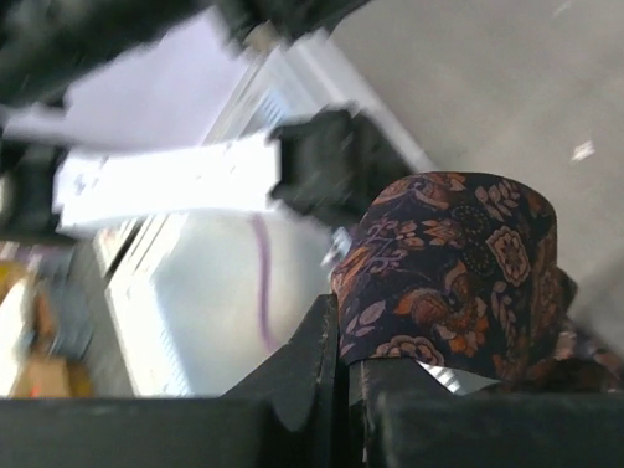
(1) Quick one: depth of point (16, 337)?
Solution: Roughly 254.2 cm.
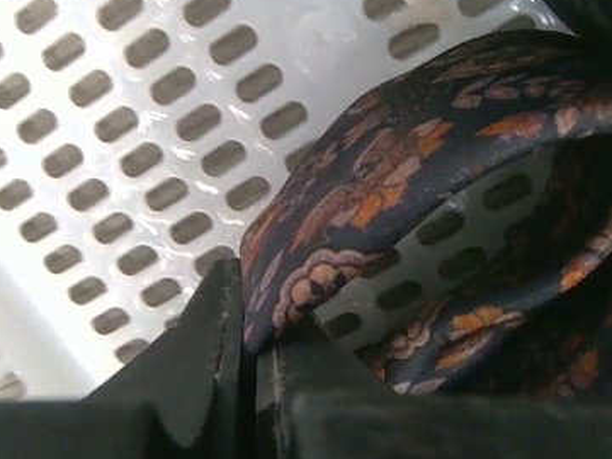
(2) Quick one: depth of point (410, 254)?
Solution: Roughly 16.3 cm.
